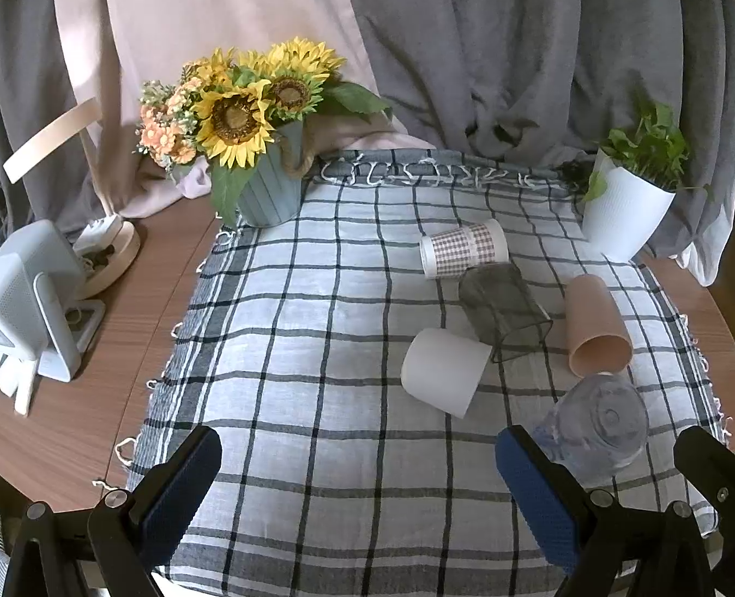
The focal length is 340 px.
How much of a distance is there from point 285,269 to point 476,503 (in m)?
0.345

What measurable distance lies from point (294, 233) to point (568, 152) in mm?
538

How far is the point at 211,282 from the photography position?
414 millimetres

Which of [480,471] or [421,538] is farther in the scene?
[480,471]

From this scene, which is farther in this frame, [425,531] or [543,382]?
[543,382]

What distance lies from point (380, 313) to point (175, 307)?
10.74 inches

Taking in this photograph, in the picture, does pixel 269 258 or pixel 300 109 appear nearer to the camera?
pixel 300 109

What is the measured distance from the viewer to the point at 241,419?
28.9 centimetres

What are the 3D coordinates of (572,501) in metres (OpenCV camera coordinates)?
(0.051, 0.048, 0.059)

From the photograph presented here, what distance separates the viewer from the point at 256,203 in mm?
451

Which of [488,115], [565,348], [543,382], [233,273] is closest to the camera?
[543,382]

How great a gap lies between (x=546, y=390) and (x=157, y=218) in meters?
0.701

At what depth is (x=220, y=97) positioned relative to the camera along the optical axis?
27.7 cm

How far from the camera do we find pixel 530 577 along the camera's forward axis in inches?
7.08

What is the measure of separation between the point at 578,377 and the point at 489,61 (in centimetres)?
46.3

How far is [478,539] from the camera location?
210mm

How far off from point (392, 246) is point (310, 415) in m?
0.251

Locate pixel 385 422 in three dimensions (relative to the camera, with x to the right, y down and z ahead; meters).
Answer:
(0.017, 0.111, 0.287)

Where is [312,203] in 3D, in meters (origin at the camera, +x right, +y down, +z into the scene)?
(-0.088, -0.156, 0.528)

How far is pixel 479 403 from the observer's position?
11.65 inches

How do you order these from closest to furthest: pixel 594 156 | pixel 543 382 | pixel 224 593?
pixel 224 593 → pixel 543 382 → pixel 594 156

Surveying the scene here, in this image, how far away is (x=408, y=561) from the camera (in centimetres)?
20.3

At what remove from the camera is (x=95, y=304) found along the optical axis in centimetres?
40.1
